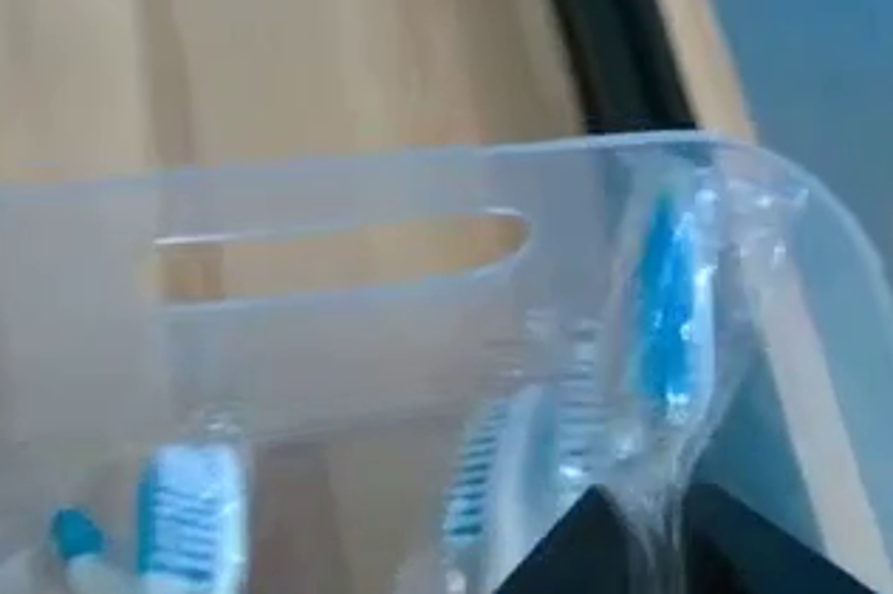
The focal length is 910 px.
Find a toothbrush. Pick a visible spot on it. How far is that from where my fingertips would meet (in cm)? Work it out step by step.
Where the fingertips would meet: pixel (665, 515), depth ≈ 10.9 cm
Toothbrush: pixel (193, 482), depth ≈ 15.0 cm
Forward = object depth − fingertip depth = 15.0 − 10.9 = 4.1 cm
Right of the fingertips ≈ -7.4 cm
Down from the fingertips ≈ 0.2 cm
Straight-line distance = √(forward² + right² + down²) = √(4.1² + (-7.4)² + 0.2²) = 8.5 cm
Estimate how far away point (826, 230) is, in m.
0.126
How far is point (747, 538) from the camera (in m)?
0.086
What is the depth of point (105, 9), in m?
0.202
